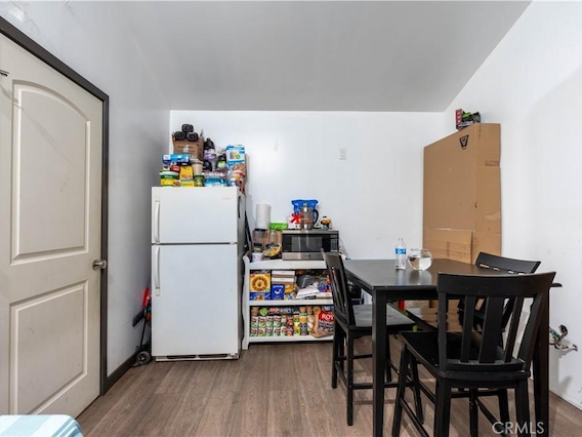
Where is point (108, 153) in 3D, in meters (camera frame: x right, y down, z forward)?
(-1.28, -0.45, 1.97)

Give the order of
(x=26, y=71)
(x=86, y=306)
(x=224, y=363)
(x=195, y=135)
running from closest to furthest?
(x=26, y=71) < (x=86, y=306) < (x=224, y=363) < (x=195, y=135)

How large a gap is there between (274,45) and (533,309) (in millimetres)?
2465

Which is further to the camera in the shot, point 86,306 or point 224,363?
point 224,363

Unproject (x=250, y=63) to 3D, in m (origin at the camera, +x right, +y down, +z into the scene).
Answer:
(-0.37, -1.40, 2.56)

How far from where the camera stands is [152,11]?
211 cm

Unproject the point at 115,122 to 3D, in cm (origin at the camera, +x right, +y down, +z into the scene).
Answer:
(-131, -71, 209)

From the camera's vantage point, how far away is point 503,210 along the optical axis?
2.36m

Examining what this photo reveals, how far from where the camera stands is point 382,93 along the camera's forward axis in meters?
3.00

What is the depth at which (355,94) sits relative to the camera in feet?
9.84

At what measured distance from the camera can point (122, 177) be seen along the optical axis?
2.20m

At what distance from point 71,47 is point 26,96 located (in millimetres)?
525

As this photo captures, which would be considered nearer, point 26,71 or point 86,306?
point 26,71

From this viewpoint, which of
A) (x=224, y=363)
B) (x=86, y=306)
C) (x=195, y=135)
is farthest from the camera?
(x=195, y=135)

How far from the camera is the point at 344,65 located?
2.61 meters

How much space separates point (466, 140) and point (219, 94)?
94.3 inches

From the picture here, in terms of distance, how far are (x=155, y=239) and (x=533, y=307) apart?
2.40 m

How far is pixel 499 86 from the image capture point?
2432 mm

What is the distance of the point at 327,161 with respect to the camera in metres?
3.31

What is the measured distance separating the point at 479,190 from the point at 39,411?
10.6ft

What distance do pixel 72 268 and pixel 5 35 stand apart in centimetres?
117

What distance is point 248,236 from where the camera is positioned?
313 centimetres

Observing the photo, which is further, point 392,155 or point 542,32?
point 392,155
